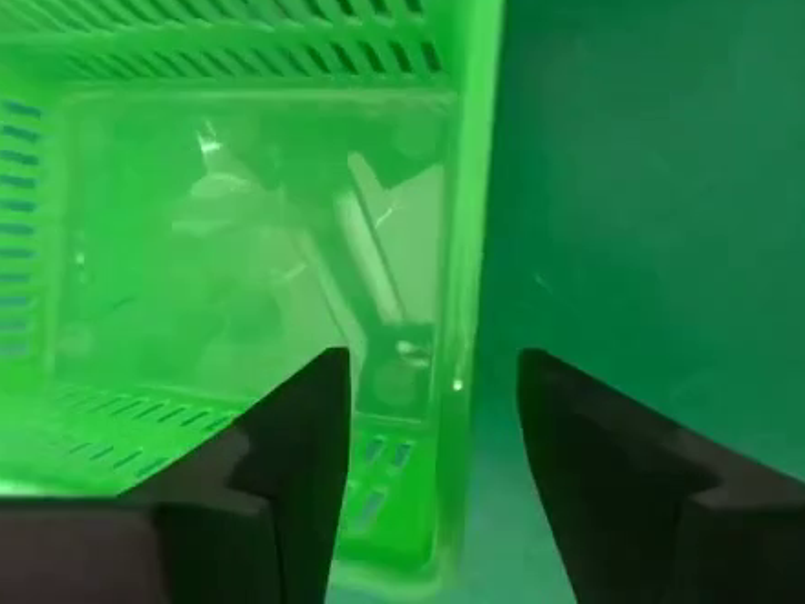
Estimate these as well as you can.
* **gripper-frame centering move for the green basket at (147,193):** left by 75 mm / up by 22 mm
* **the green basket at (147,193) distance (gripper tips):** 102 mm
